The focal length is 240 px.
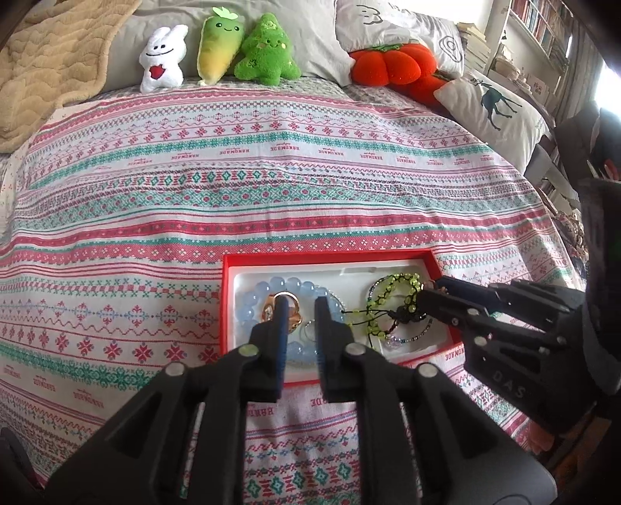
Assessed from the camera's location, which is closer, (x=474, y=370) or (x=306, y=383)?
(x=474, y=370)

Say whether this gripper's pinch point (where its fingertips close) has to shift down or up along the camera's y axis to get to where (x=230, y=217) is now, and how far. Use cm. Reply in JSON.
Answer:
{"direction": "up", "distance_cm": 6.4}

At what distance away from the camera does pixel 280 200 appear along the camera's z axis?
257mm

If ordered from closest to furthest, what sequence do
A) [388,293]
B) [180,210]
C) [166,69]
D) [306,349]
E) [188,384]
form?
[188,384] < [306,349] < [388,293] < [180,210] < [166,69]

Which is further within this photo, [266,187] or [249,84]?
[249,84]

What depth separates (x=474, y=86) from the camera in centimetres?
51.6

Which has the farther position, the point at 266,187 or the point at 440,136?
the point at 440,136

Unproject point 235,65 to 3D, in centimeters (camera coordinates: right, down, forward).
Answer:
(-15.6, -43.5, 44.3)

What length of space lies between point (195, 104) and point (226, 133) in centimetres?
9.2

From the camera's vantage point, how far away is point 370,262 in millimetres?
195

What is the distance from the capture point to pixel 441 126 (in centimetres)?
39.3

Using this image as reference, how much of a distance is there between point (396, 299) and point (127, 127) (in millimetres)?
446

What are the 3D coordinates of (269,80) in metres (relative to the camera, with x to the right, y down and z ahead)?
(-0.075, -0.396, 0.474)

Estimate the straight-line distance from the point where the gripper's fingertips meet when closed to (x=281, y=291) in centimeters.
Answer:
4.2

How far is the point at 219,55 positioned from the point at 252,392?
611 mm

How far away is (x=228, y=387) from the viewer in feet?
0.199

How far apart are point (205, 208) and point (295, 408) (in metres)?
0.211

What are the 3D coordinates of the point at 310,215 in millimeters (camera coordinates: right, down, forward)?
(11, -33, 259)

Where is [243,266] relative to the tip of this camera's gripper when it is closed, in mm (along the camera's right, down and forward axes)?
(-42, -19, 45)

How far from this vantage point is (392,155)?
0.369 metres

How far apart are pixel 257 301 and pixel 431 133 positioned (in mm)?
466

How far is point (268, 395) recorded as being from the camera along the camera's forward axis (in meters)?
0.066

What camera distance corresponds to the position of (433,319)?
0.566 feet

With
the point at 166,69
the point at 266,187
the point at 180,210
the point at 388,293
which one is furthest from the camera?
the point at 166,69

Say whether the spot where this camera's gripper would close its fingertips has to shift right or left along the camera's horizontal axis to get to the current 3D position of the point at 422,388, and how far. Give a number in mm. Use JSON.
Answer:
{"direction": "right", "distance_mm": 38}

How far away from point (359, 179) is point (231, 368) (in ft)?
1.016

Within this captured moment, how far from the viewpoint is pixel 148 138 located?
0.936 feet
